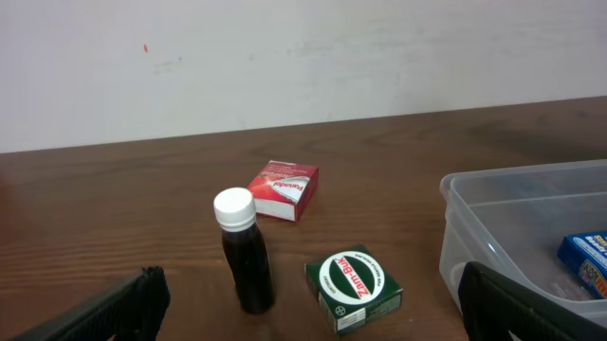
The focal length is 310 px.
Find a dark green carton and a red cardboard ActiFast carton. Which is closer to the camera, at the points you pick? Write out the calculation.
Dark green carton: at (357, 292), depth ≈ 25.0 cm
Red cardboard ActiFast carton: at (285, 183), depth ≈ 37.9 cm
Comparison: 25.0 < 37.9
Answer: dark green carton
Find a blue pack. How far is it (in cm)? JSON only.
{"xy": [582, 250], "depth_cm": 26.1}
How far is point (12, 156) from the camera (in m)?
0.586
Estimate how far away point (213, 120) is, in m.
0.598
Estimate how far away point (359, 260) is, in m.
0.277
